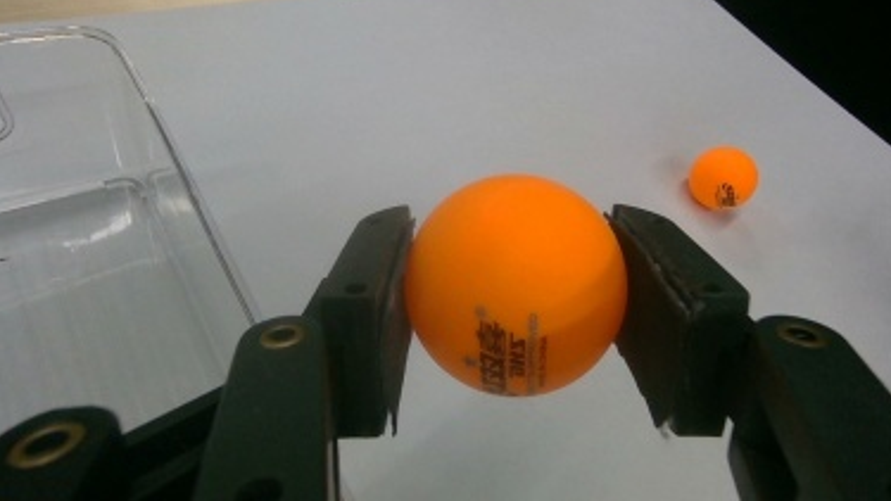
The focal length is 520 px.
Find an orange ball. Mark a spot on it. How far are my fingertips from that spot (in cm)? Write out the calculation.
Where the fingertips would meet: pixel (505, 250), depth ≈ 11.4 cm
Orange ball: pixel (514, 271), depth ≈ 6.9 cm
Forward = object depth − fingertip depth = 6.9 − 11.4 = -4.5 cm
Right of the fingertips ≈ -0.3 cm
Down from the fingertips ≈ 0.0 cm
Total distance = √(forward² + right² + down²) = √((-4.5)² + (-0.3)² + 0.0²) = 4.5 cm
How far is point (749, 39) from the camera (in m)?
0.510
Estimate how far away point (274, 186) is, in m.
0.245
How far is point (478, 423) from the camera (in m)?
0.211
